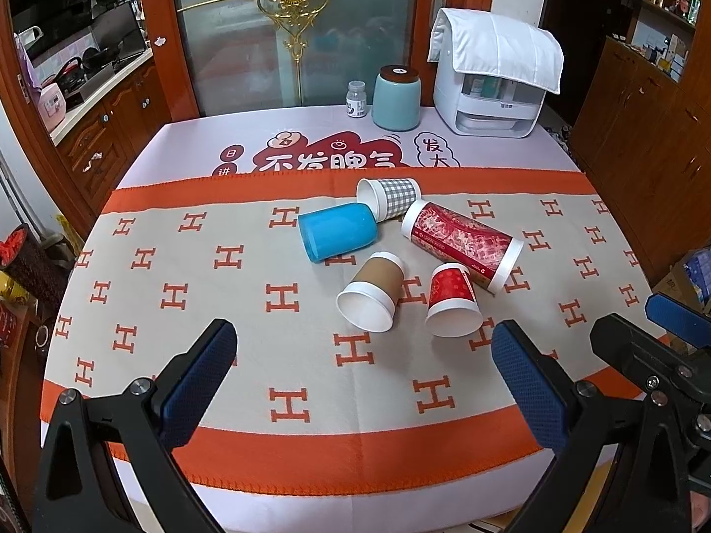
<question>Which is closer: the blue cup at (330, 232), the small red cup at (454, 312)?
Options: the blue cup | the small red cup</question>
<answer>the small red cup</answer>
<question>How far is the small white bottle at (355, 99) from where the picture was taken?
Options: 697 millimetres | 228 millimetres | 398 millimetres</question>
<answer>697 millimetres</answer>
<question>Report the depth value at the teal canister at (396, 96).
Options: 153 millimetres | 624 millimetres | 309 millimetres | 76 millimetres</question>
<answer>624 millimetres</answer>
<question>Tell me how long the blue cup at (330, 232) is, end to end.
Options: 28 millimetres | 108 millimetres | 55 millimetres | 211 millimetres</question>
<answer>108 millimetres</answer>
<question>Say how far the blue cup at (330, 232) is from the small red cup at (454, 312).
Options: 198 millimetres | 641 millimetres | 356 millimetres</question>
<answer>198 millimetres</answer>
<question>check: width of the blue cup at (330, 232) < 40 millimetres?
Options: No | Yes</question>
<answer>No</answer>
